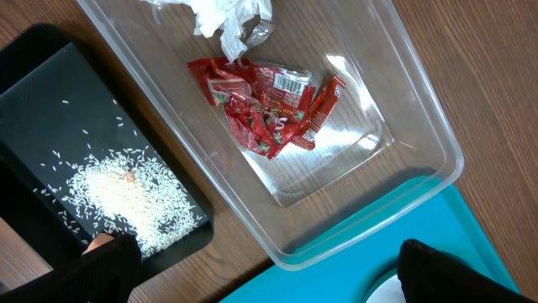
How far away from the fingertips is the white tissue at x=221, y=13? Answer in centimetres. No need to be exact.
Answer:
roughly 21 cm
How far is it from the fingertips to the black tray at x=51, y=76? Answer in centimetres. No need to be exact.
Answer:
roughly 33 cm
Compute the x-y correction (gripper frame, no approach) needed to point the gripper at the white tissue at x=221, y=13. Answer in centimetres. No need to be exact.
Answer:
4 cm to the left / 8 cm up
